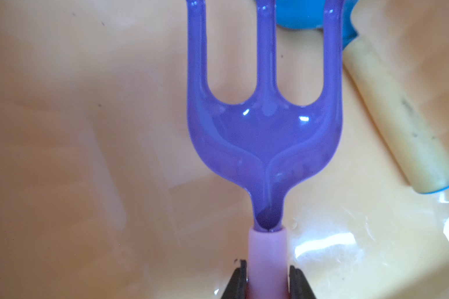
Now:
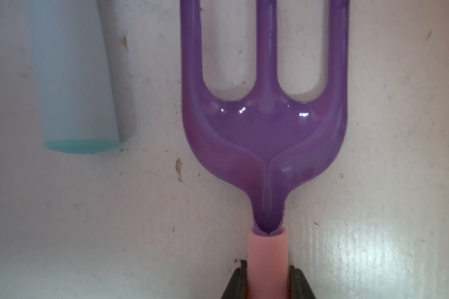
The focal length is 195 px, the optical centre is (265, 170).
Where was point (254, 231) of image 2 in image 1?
moved
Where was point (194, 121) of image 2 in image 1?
moved
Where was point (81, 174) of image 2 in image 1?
out of view
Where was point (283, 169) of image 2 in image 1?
moved
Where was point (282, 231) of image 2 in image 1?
moved
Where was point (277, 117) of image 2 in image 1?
moved
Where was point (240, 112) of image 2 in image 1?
moved
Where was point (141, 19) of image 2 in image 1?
out of view
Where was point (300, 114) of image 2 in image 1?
moved
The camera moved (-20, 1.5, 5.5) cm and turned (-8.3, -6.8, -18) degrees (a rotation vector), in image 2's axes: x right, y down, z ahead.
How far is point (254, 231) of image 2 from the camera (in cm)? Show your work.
Same point in image 1: it moved, so can't triangulate
Depth by eye ≈ 8.7 cm
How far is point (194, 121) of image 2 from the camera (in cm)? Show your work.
Same point in image 1: it moved, so can't triangulate
Depth by eye ≈ 9.0 cm
